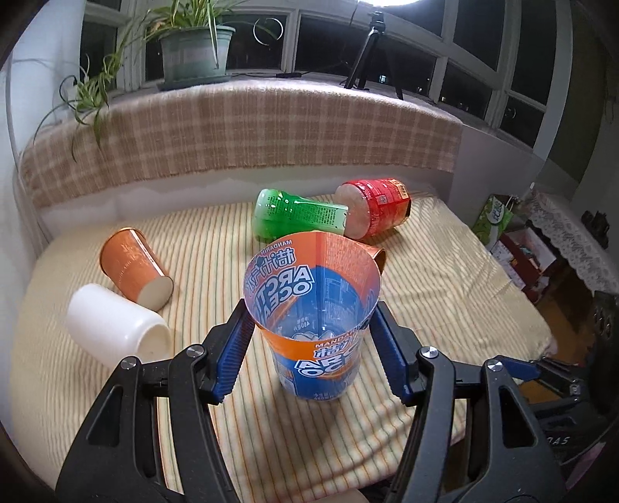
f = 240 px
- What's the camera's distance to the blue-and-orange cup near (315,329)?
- 15.7cm.
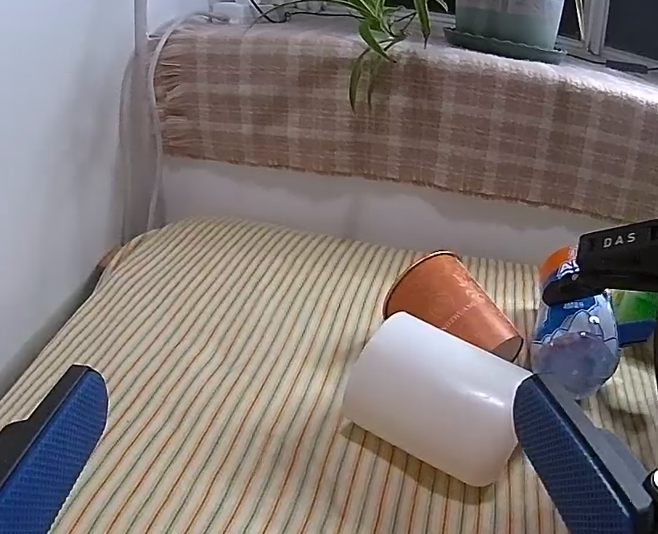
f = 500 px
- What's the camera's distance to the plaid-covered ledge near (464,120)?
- 43.0cm.
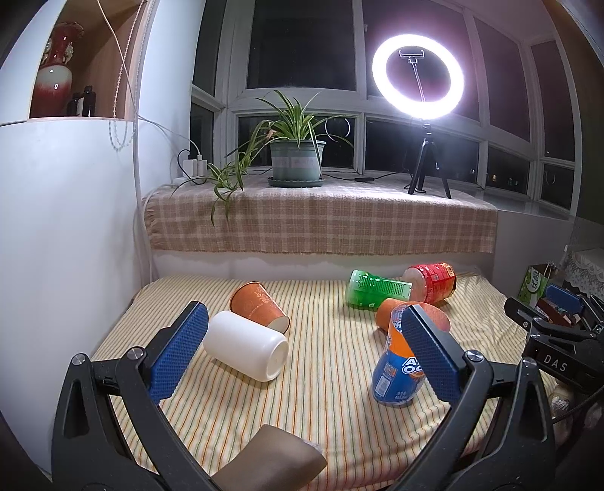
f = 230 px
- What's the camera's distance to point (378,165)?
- 117.9cm.
